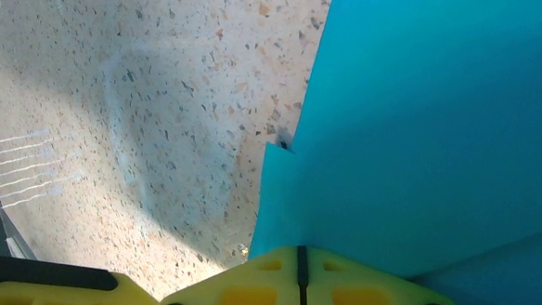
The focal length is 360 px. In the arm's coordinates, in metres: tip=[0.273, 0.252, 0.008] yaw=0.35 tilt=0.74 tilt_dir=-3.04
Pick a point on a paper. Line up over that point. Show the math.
Paper: at (446, 89)
Spot straight below the gripper: (306, 263)
Gap right in the picture ≈ 0.031 m
Gap up in the picture ≈ 0.049 m
Picture right, in the arm's axes = (cos(yaw), sin(yaw)) = (cos(0.35), sin(0.35)) = (0.939, 0.343)
Picture up, in the arm's axes = (-sin(yaw), cos(yaw)) = (-0.343, 0.939)
Move = gap right × picture right + gap up × picture up = 0.031 × (0.939, 0.343) + 0.049 × (-0.343, 0.939) = (0.012, 0.057) m
New position = tip + move = (0.273, 0.252) + (0.012, 0.057) = (0.285, 0.309) m
Length of the move = √(0.012² + 0.057²) = 0.058 m
Lined up before moving (within 0.02 m)? 0.058 ≥ 0.02, so no
